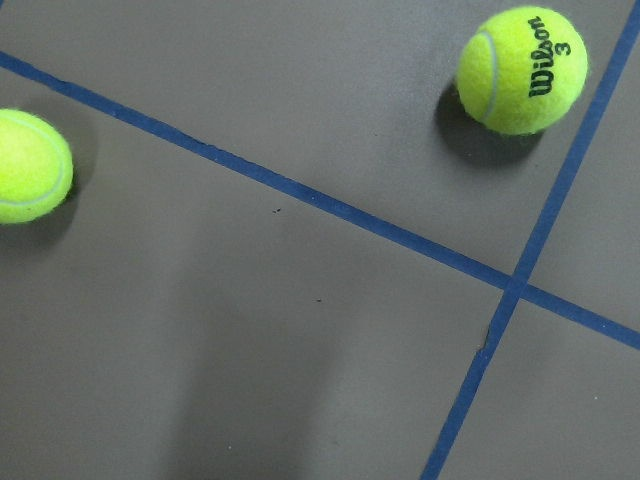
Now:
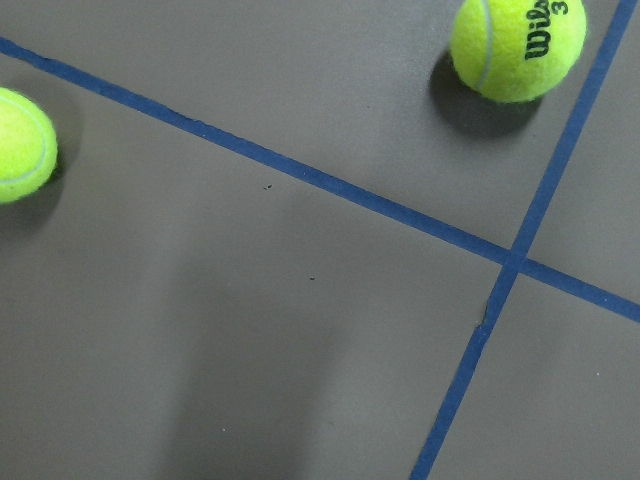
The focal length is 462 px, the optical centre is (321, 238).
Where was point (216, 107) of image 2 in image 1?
[228, 132]
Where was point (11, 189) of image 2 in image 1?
[28, 210]
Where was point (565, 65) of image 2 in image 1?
[567, 102]
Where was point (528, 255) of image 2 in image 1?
[529, 281]
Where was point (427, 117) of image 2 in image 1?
[432, 146]
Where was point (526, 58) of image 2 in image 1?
[530, 96]
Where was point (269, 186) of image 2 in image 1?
[278, 210]
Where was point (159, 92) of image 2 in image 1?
[173, 116]
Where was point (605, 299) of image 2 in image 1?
[603, 325]
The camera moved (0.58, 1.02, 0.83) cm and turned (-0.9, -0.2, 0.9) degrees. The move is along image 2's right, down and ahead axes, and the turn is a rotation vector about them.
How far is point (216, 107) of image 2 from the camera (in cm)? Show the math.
In image 1: (228, 132)
Lens distortion: small
Without the rotation = (228, 132) rotated by (0.9, 0.2, -0.9) degrees = (228, 126)
Shift in y = 126 − 107 = 19 px
Pixels from centre = 126 − 238 = -112 px
Depth = (focal length × move down − pixels from centre × move ahead) / shift = (462 × 1.02 − (-112) × 0.83) / 19 = (471.24 − (-92.96)) / 19 = 564.2 / 19 = 29.7 cm
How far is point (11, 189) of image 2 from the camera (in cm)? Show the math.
In image 1: (28, 210)
Lens distortion: small
Without the rotation = (28, 210) rotated by (0.9, 0.2, -0.9) degrees = (30, 207)
Shift in x = 30 − 11 = 19 px
Pixels from centre = 30 − 321 = -291 px
Depth = (focal length × move right − pixels from centre × move ahead) / shift = (462 × 0.58 − (-291) × 0.83) / 19 = (267.96 − (-241.53)) / 19 = 509.49 / 19 = 26.8 cm
